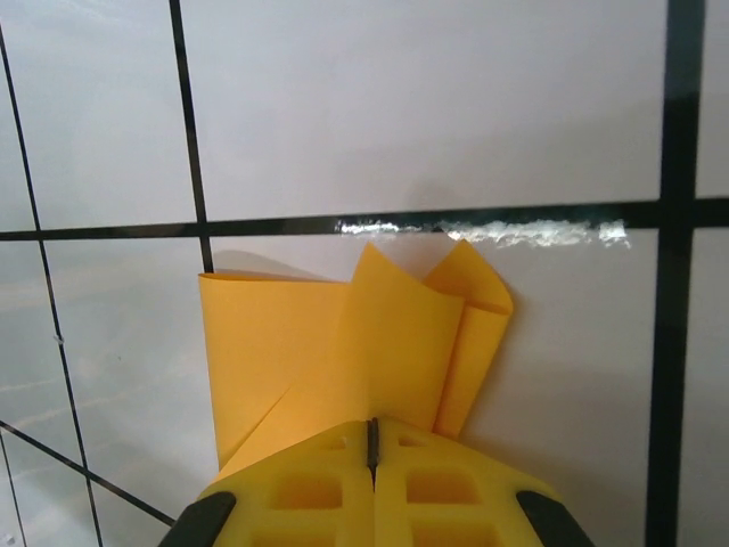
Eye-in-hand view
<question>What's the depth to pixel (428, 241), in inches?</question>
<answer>Its depth is about 3.2 in.</answer>
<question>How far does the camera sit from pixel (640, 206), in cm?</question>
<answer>Approximately 6.1 cm.</answer>
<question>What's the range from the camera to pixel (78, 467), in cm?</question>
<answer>About 19.1 cm from the camera.</answer>
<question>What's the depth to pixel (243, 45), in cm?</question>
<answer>Close to 9.6 cm.</answer>
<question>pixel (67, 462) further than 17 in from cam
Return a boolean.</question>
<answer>False</answer>
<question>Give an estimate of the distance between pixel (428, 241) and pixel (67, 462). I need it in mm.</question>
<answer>Straight line: 204 mm.</answer>
